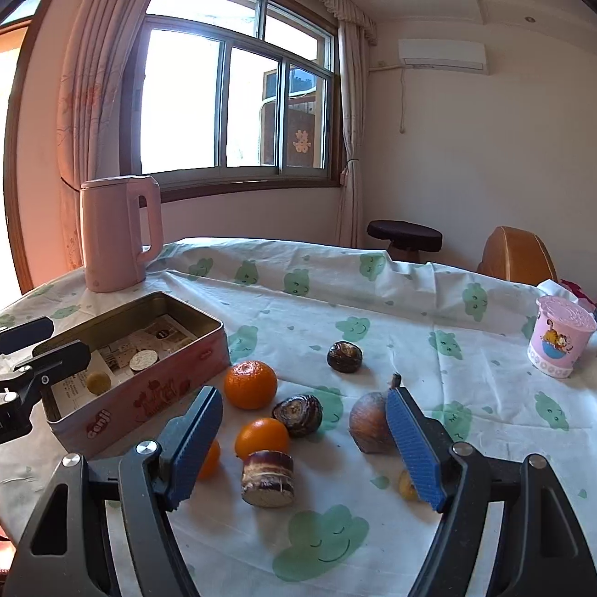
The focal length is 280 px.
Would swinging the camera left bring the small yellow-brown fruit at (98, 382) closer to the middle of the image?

yes

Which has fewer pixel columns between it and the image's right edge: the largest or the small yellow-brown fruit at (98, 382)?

the largest

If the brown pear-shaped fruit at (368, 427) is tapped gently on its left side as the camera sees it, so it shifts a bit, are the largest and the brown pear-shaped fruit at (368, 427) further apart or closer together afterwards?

further apart

